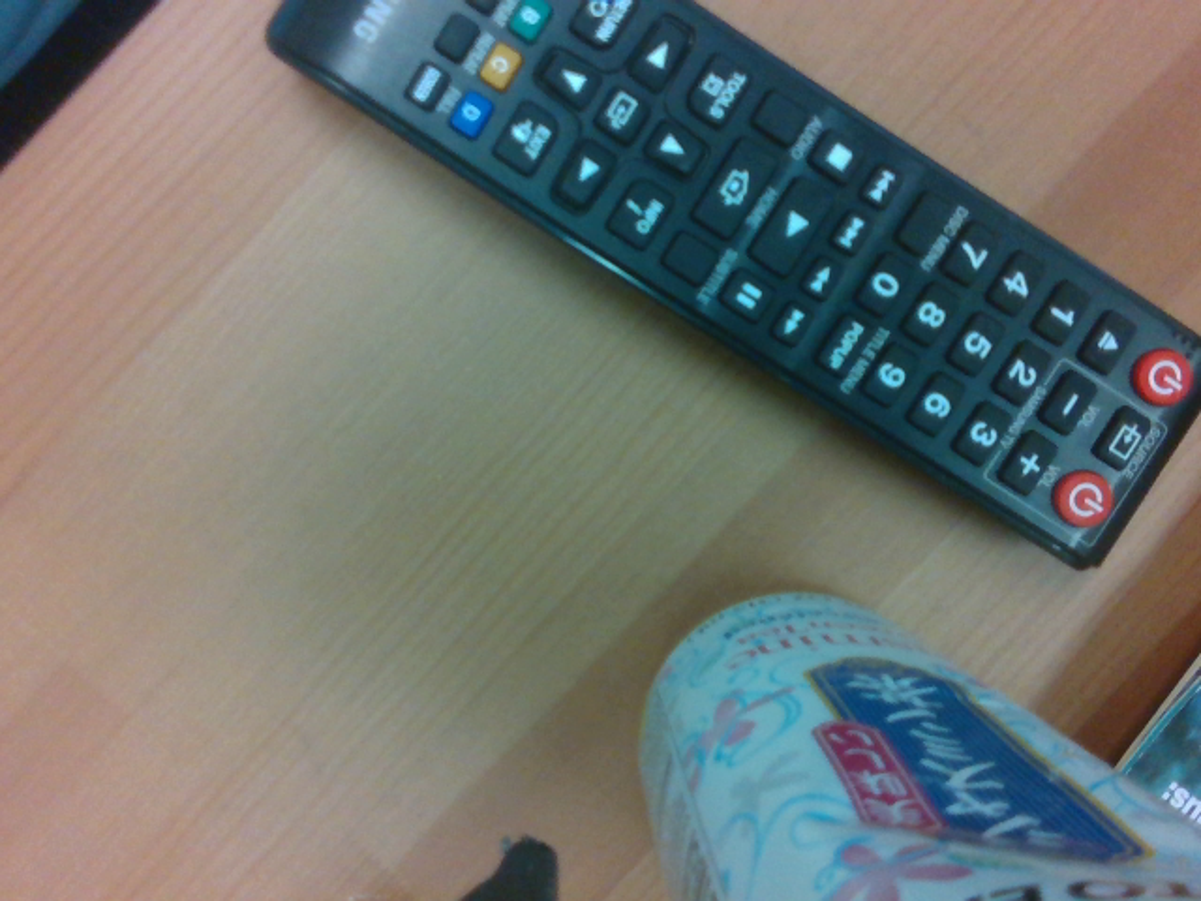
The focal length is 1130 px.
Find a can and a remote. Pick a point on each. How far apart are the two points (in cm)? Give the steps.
Can: pixel (822, 761), depth ≈ 12.9 cm
Remote: pixel (635, 126), depth ≈ 17.7 cm
Difference in the image plane ≈ 8.7 cm
Depth difference = 17.7 - 12.9 = 4.8 cm
Distance = √(difference in the image plane² + depth difference²) = √(8.7² + 4.8²) = 9.9 cm
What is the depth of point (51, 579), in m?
0.196
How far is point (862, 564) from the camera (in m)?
0.206
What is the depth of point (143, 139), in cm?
19.5
